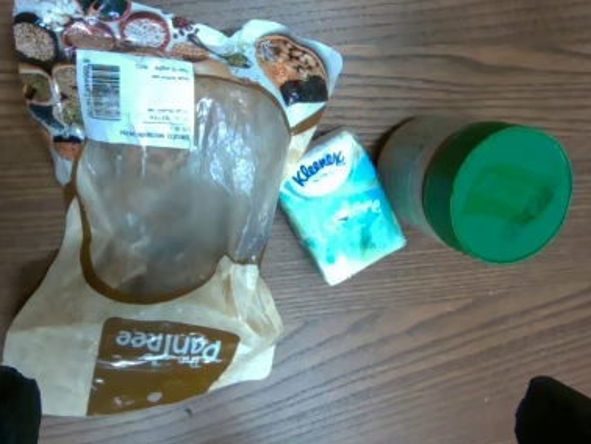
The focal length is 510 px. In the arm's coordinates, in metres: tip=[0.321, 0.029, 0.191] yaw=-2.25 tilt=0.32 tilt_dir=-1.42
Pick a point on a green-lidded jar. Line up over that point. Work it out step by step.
Green-lidded jar: at (479, 180)
Going straight down, the gripper lands at: (200, 216)
Gap right in the picture ≈ 0.123 m
Gap up in the picture ≈ 0.022 m
Picture right, in the arm's axes = (cos(yaw), sin(yaw)) = (cos(-2.25), sin(-2.25)) = (-0.628, -0.778)
Picture up, in the arm's axes = (-sin(yaw), cos(yaw)) = (0.778, -0.628)
Move = gap right × picture right + gap up × picture up = 0.123 × (-0.628, -0.778) + 0.022 × (0.778, -0.628) = (-0.060, -0.110) m
Goal = tip + move = (0.321, 0.029) + (-0.060, -0.110) = (0.261, -0.081) m
Distance to move = √((-0.060)² + (-0.110)²) = 0.125 m
Lined up before moving (within 0.02 m)? 0.125 ≥ 0.02, so no
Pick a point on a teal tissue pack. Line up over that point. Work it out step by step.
Teal tissue pack: at (332, 199)
Going straight down, the gripper lands at: (200, 216)
Gap right in the picture ≈ 0.072 m
Gap up in the picture ≈ 0.004 m
Picture right, in the arm's axes = (cos(yaw), sin(yaw)) = (cos(-2.25), sin(-2.25)) = (-0.628, -0.778)
Picture up, in the arm's axes = (-sin(yaw), cos(yaw)) = (0.778, -0.628)
Move = gap right × picture right + gap up × picture up = 0.072 × (-0.628, -0.778) + 0.004 × (0.778, -0.628) = (-0.042, -0.059) m
Goal = tip + move = (0.321, 0.029) + (-0.042, -0.059) = (0.279, -0.030) m
Distance to move = √((-0.042)² + (-0.059)²) = 0.072 m
Lined up before moving (within 0.02 m)? 0.072 ≥ 0.02, so no
